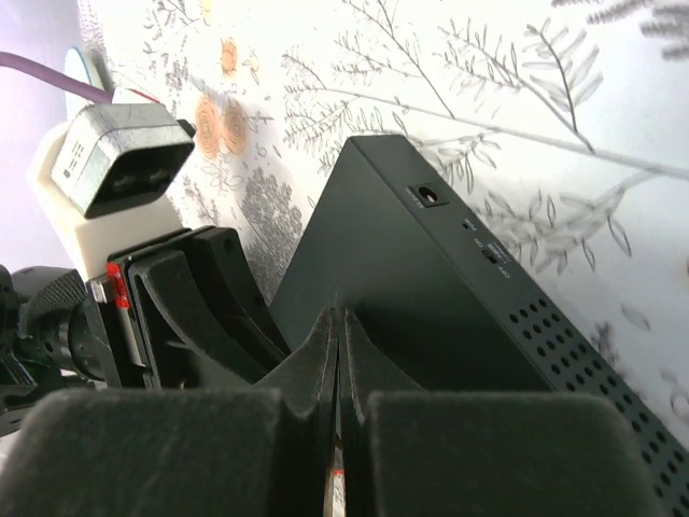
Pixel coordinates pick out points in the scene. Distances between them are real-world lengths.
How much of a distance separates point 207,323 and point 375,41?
13.0 cm

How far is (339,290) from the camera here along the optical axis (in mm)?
153

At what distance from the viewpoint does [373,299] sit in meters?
0.14

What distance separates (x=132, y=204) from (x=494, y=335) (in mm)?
163

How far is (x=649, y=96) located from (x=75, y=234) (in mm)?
191

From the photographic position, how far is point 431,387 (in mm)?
127

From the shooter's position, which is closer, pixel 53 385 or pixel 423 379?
pixel 423 379

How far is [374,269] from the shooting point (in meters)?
0.14

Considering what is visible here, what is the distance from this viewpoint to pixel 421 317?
124 millimetres

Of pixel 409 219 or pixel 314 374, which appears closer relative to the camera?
pixel 314 374

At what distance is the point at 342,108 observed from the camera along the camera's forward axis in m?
0.17

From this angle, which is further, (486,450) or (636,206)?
(636,206)

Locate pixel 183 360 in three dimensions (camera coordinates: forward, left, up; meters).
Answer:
(0.190, 0.073, -0.044)

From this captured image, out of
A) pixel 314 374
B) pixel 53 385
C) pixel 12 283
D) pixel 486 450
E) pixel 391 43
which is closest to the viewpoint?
pixel 486 450

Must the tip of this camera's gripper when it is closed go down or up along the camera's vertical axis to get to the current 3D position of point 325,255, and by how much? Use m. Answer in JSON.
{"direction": "up", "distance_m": 0.022}

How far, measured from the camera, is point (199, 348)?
0.570 feet

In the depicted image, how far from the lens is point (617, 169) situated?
0.324 ft

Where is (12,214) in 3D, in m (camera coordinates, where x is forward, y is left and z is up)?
(0.602, 0.479, 0.070)

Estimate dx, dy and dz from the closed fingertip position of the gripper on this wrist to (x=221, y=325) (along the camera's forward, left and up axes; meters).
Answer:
(0.050, 0.057, -0.010)

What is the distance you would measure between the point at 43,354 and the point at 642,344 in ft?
0.85

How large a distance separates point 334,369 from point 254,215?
0.17 metres

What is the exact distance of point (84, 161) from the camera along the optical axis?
0.16 meters

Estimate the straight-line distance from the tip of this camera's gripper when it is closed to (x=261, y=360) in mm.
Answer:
65

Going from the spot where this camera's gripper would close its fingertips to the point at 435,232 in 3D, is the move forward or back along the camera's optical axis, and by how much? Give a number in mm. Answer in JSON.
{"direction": "back", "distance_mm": 34}

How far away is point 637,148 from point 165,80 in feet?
1.04

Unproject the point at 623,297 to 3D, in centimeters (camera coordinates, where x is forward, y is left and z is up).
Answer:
(10.3, -6.9, -0.8)

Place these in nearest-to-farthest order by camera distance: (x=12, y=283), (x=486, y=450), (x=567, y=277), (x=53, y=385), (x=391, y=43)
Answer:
1. (x=486, y=450)
2. (x=567, y=277)
3. (x=391, y=43)
4. (x=12, y=283)
5. (x=53, y=385)
